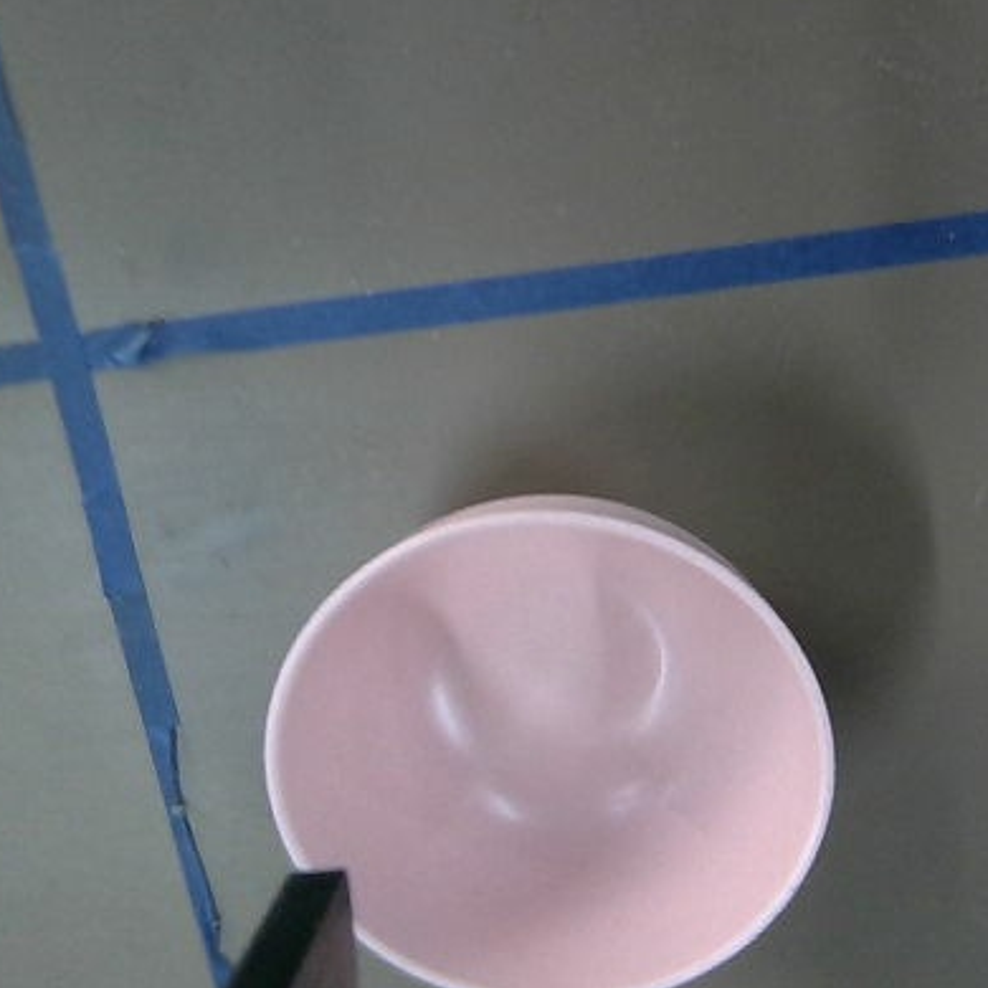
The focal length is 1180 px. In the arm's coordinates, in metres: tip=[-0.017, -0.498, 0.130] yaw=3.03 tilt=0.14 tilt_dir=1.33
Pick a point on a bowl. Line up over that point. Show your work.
Bowl: pixel (551, 730)
Going straight down, the gripper lands at: (679, 600)
Error right in the picture ≈ -0.033 m
Error up in the picture ≈ -0.042 m
Picture right, in the arm's axes = (cos(yaw), sin(yaw)) = (cos(3.03), sin(3.03)) = (-0.994, 0.111)
Picture up, in the arm's axes = (-sin(yaw), cos(yaw)) = (-0.111, -0.994)
Move = error right × picture right + error up × picture up = -0.033 × (-0.994, 0.111) + (-0.042) × (-0.111, -0.994) = (0.037, 0.038) m
New position = tip + move = (-0.017, -0.498) + (0.037, 0.038) = (0.020, -0.460) m
Distance to move = √(0.037² + 0.038²) = 0.053 m
Lined up before the move (within 0.02 m)? 0.053 ≥ 0.02, so no
